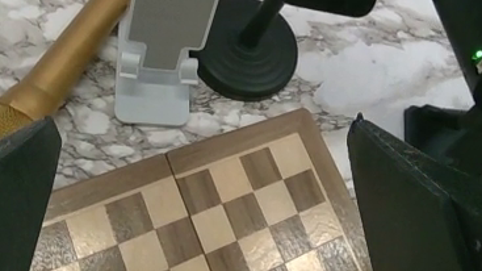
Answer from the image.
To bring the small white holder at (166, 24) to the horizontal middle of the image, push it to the right.
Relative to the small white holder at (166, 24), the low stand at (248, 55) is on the right in the image.
